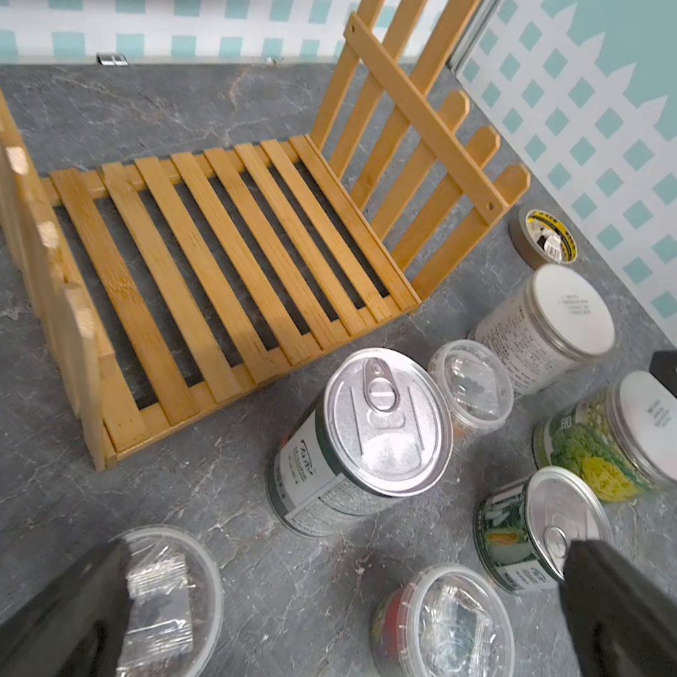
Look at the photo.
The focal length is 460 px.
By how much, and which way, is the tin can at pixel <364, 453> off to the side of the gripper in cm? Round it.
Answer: right 1 cm
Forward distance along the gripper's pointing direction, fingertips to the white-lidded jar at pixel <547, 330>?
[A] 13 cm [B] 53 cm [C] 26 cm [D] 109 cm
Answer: C
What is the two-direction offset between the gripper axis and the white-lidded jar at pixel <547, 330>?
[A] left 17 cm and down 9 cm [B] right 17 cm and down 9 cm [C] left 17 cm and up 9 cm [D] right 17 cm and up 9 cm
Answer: B
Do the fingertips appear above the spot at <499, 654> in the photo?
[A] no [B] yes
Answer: B
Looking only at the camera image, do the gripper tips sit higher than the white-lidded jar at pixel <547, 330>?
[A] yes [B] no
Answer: B
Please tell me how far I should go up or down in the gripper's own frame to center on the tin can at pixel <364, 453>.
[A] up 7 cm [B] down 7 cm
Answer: B
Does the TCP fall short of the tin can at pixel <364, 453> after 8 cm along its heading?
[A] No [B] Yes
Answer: B
